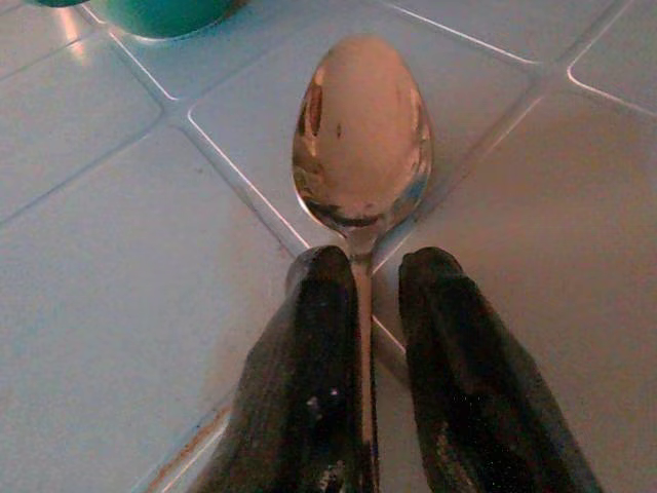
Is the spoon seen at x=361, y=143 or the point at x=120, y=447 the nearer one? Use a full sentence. Depth-wise, of the spoon seen at x=361, y=143 and the point at x=120, y=447, the nearer is the point at x=120, y=447.
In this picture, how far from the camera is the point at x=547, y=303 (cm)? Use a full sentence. The range from the camera to the point at x=547, y=303 is 8.8 cm.
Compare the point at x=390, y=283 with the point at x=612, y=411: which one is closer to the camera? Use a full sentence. In the depth comparison of the point at x=390, y=283 and the point at x=612, y=411, the closer one is the point at x=612, y=411.
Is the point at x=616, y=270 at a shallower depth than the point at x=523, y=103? Yes.
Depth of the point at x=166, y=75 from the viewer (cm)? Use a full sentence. The picture puts the point at x=166, y=75 at a depth of 16.5 cm.
